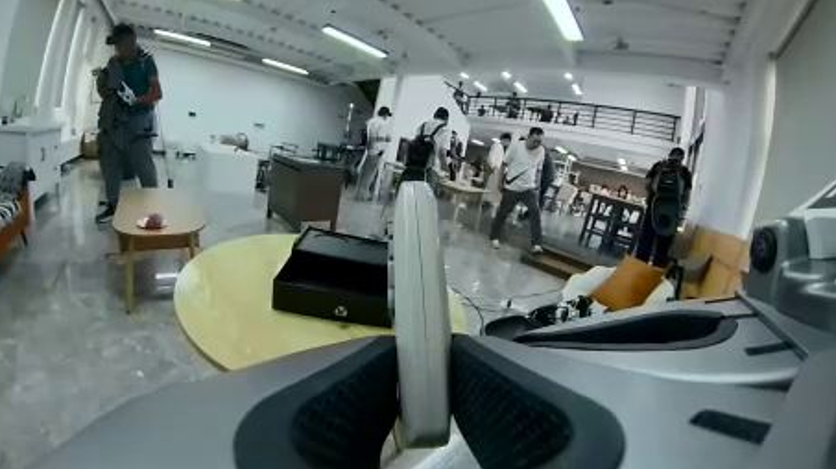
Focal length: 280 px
Give the pixel coordinates of any container.
=> 333,279
What's the camera depth reading for the remote at 419,294? (Unit: inches)
=> 4.0
